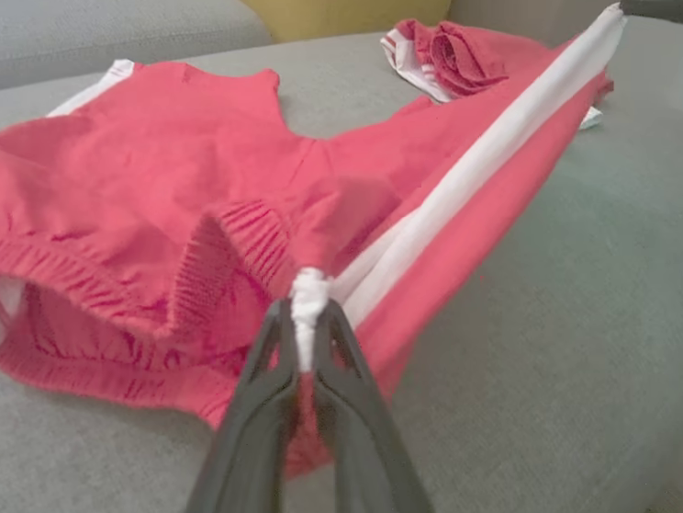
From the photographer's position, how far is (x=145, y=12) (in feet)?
1.87

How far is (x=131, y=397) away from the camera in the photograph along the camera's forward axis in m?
0.16

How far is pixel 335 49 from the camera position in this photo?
49.1 cm

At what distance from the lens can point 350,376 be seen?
0.08 m

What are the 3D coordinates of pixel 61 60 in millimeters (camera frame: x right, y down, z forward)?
(-323, -228, 496)

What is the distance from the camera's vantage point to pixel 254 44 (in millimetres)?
663

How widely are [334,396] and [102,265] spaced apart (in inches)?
4.56

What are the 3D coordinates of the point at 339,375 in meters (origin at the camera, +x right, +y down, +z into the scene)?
(0.000, 0.022, 0.081)

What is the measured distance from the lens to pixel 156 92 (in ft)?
1.08

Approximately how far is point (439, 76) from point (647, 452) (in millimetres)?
315

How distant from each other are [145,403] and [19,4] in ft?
1.94

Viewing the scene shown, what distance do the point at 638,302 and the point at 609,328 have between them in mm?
40

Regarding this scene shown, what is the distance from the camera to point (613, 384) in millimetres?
249

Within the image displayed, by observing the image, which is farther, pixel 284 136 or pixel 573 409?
pixel 284 136

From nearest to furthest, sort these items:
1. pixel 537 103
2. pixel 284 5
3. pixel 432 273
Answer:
1. pixel 432 273
2. pixel 537 103
3. pixel 284 5

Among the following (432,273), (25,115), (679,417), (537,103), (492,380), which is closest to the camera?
(432,273)

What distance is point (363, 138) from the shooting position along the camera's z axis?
0.995 feet

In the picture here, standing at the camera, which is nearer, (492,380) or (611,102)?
(492,380)

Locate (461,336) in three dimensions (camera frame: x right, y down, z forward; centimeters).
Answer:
(6.1, 4.2, 23.6)

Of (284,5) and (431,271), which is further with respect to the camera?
(284,5)

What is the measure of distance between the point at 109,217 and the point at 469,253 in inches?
5.41

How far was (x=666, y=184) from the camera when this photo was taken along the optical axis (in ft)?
1.32

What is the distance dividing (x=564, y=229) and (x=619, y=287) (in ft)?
0.17
